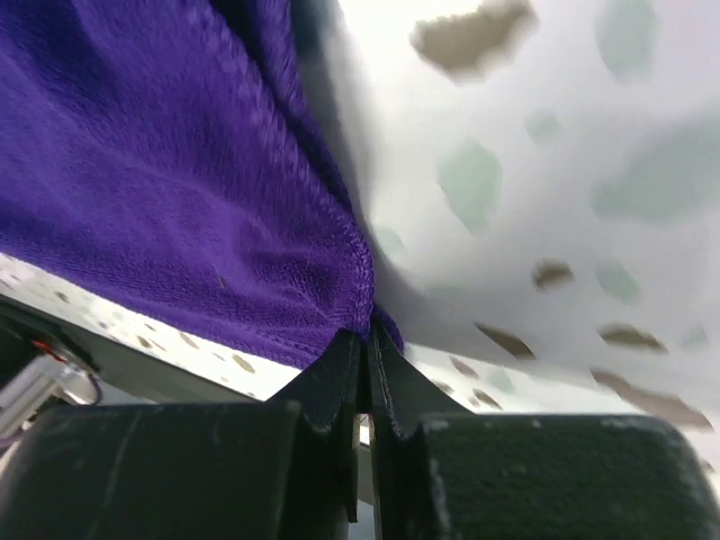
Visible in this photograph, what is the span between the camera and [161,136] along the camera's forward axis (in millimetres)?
114

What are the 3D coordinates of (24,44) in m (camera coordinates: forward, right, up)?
(0.107, -0.085, 0.057)

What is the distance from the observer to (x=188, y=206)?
5.33 inches

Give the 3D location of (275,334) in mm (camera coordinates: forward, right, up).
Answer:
(170, -36, -22)

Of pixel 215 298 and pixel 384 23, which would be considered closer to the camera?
pixel 384 23

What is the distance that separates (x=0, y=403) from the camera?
41.1 cm

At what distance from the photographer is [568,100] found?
7.1 cm

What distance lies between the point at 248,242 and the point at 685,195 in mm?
109

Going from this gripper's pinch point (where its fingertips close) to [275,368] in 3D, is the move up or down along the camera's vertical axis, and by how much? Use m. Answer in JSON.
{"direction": "down", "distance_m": 0.029}

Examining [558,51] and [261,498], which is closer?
[261,498]

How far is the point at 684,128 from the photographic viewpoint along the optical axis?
66mm

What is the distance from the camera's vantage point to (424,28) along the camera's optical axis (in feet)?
0.237

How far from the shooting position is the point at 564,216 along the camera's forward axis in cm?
8.7

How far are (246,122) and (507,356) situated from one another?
0.094 metres

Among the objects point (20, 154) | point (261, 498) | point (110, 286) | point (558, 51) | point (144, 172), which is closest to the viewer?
point (261, 498)

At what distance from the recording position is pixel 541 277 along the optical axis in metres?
0.101

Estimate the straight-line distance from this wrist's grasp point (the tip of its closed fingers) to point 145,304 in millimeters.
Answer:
109

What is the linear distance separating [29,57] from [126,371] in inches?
13.81

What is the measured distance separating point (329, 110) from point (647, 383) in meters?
0.102

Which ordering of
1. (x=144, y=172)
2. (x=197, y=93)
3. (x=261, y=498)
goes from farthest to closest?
1. (x=144, y=172)
2. (x=197, y=93)
3. (x=261, y=498)

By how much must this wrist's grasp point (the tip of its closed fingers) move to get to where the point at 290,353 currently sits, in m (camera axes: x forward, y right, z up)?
(0.026, -0.030, -0.013)

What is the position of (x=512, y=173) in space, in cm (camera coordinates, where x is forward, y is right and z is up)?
(8.5, 2.8, 2.0)

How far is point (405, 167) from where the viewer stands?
0.312 feet

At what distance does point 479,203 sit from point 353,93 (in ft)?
0.112

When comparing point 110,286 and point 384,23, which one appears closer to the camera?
point 384,23

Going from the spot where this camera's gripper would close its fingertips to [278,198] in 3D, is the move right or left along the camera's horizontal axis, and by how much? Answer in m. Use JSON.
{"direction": "left", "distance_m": 0.022}

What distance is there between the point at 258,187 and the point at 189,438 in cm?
9.0
